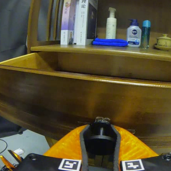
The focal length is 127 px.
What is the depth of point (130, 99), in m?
0.131
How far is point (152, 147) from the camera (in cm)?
15.3
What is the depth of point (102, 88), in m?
0.131
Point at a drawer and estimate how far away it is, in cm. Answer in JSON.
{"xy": [119, 106], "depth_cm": 13.6}
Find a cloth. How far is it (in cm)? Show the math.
Pixel: (109, 42)
Endpoints: (92, 41), (128, 43)
Size in the image = √((128 − 92)² + (43 − 41)²) = 36 px
Real size ≈ 13.8 cm
Depth = focal length × real size ÷ size in the image = 127 × 13.8 ÷ 36 = 48.7 cm
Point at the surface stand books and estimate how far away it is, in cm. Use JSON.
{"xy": [79, 17], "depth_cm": 41.3}
